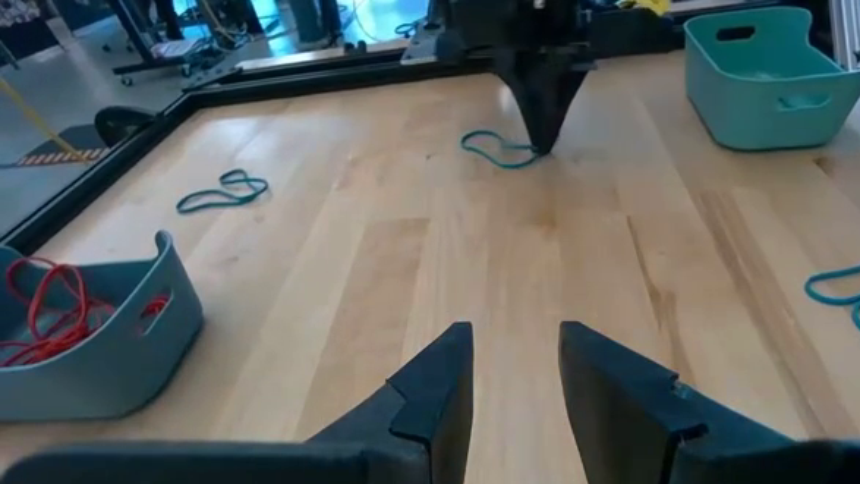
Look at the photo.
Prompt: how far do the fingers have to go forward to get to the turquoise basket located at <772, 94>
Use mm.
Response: Counting only the direction the gripper points, the turquoise basket located at <772, 94> is ahead of the jaw tips by 247 millimeters.

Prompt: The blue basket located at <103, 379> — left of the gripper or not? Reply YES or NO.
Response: YES

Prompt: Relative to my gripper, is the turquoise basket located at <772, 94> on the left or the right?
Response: To grasp the turquoise basket located at <772, 94>, the jaws have to slide right.

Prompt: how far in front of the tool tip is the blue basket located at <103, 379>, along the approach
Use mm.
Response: Looking down the gripper's axis, the fingertips are behind the blue basket located at <103, 379> by 103 millimeters.

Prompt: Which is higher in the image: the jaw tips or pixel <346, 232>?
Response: In the image, pixel <346, 232> appears higher than the jaw tips.

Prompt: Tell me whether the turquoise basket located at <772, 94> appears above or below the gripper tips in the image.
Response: The turquoise basket located at <772, 94> appears above the gripper tips in the image.

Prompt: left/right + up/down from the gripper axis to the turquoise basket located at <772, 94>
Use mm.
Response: Aligning the claw with the turquoise basket located at <772, 94> in the gripper's frame takes 194 millimeters to the right and 57 millimeters up.

